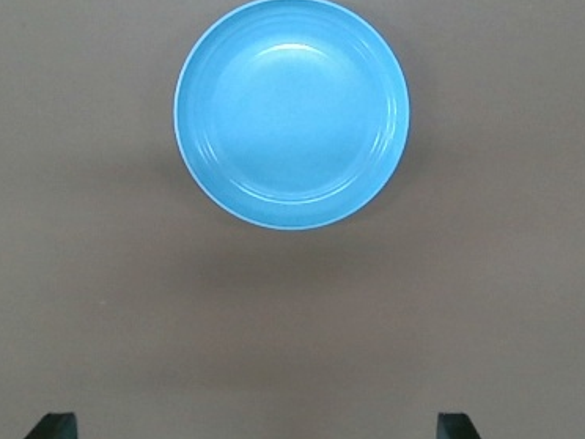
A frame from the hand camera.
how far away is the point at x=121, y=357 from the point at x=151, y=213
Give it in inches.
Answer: About 6.0in apart.
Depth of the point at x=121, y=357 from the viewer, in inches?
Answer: About 23.7in from the camera.
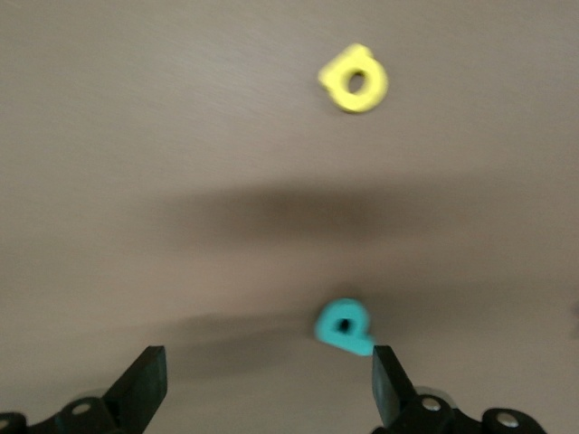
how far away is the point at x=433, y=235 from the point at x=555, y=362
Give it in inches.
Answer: About 4.3in apart.
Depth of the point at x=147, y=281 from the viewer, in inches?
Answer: About 7.3in from the camera.
